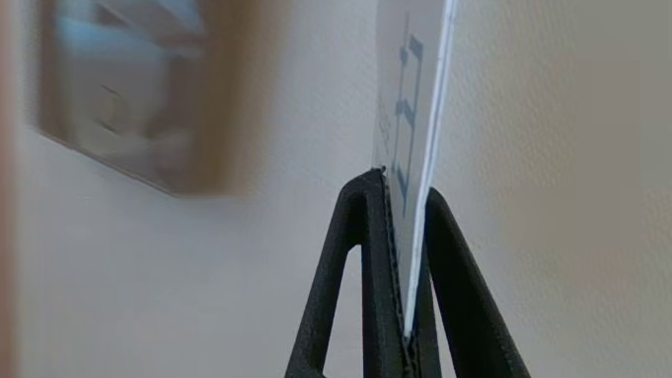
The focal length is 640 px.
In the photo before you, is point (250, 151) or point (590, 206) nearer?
point (590, 206)

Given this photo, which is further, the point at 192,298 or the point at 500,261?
the point at 192,298

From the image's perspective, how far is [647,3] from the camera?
0.131 metres

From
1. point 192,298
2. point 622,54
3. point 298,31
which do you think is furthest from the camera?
point 192,298

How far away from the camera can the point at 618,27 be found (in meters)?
0.135

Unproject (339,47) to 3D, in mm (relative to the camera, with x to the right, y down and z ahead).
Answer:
(1, -36, 167)

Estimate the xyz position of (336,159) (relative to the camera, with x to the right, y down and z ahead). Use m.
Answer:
(0.000, -0.008, 0.178)

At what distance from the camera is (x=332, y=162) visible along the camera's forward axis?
0.179m

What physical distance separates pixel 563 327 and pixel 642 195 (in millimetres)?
39

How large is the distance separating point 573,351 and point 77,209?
0.599 ft

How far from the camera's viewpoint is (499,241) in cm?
16.2

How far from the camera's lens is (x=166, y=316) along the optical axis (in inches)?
9.27

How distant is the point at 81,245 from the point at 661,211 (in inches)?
7.99

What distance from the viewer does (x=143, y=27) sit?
0.585ft

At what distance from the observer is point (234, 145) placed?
0.189 m

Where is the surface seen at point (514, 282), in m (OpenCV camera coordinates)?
(0.046, 0.024, 0.163)

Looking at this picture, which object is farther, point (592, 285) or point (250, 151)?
point (250, 151)

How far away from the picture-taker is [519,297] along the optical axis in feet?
0.538

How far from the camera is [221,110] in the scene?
0.583ft

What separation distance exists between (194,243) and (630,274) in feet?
0.443

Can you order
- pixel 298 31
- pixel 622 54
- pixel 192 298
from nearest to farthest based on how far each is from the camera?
1. pixel 622 54
2. pixel 298 31
3. pixel 192 298

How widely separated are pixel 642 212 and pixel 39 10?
0.179 meters

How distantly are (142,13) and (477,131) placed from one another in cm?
9.6
